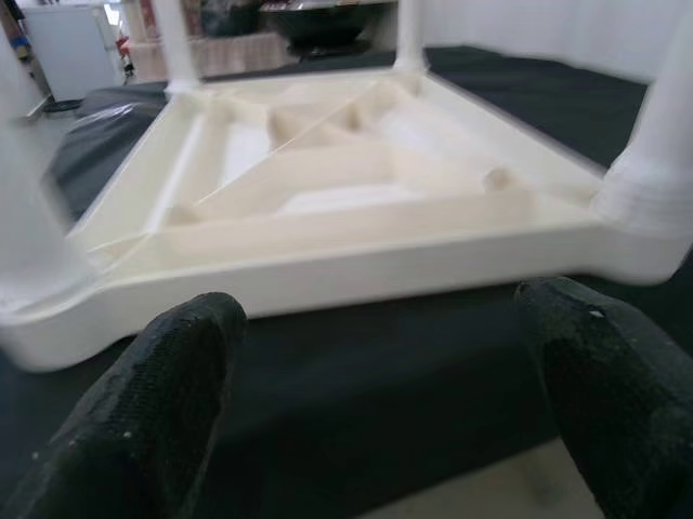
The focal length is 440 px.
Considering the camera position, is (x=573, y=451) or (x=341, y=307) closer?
(x=573, y=451)

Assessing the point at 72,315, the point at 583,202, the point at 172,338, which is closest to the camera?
the point at 172,338

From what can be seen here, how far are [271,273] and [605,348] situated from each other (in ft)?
0.558

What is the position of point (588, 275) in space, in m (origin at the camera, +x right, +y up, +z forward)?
(0.136, -0.010, 0.253)

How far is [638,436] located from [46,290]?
0.223m

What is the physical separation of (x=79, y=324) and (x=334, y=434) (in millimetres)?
128

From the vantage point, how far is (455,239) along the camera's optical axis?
0.229m

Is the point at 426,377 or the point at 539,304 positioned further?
the point at 426,377

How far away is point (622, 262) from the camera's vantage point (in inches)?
9.34

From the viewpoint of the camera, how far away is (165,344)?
0.072 m

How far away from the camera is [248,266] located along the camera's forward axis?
21.3cm

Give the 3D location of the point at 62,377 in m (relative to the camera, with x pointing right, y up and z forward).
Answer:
(-0.135, -0.056, 0.202)

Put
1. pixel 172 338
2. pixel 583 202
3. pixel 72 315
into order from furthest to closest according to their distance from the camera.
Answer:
pixel 583 202, pixel 72 315, pixel 172 338

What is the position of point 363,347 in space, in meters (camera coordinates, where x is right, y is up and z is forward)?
(0.005, -0.045, 0.222)

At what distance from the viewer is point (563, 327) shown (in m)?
0.078

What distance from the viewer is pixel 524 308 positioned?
0.095 metres

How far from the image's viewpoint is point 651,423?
60 mm

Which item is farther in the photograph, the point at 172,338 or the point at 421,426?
the point at 421,426

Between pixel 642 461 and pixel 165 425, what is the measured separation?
0.225ft

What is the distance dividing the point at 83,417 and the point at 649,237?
27.0 cm

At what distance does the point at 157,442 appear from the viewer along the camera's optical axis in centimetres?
6.2

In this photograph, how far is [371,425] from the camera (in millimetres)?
198

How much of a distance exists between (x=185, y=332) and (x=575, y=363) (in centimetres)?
6.7
